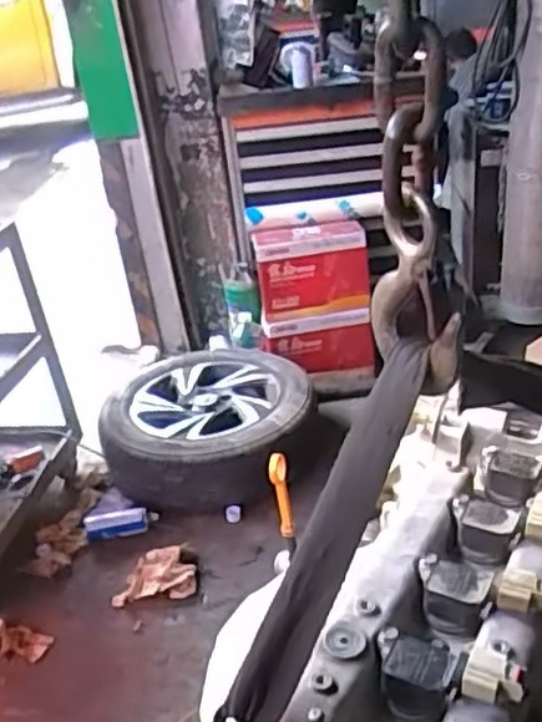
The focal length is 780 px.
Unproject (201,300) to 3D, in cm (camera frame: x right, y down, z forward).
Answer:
(-26.2, -22.6, 297.2)

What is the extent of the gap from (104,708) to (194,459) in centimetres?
69.0

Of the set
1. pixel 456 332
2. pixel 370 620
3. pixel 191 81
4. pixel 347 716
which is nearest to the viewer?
pixel 456 332

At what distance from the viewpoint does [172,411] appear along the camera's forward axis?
7.729 ft

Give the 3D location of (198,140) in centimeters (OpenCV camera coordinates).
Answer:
(-24.2, -74.2, 267.9)

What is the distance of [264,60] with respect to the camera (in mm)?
2595

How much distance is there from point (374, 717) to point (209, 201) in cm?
246.4

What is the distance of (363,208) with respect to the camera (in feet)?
8.55

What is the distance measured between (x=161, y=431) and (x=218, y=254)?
2.881 ft

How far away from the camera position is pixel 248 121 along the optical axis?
2562mm

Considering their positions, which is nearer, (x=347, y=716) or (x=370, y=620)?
(x=347, y=716)

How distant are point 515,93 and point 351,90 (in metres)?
0.54

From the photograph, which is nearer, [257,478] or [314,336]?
[257,478]

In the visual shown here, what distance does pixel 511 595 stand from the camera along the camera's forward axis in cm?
50.4

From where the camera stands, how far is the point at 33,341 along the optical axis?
2189 mm

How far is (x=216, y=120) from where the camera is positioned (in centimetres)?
259.7

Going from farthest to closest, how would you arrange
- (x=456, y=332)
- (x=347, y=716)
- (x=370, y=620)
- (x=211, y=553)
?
(x=211, y=553), (x=370, y=620), (x=347, y=716), (x=456, y=332)

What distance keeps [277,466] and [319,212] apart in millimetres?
1953

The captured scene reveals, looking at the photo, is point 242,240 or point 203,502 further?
point 242,240

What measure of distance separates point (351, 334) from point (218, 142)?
0.77m

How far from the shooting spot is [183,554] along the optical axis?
6.545 ft

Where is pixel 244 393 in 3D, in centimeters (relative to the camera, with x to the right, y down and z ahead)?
(-8.0, 10.2, 240.0)

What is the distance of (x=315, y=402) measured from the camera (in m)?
2.60
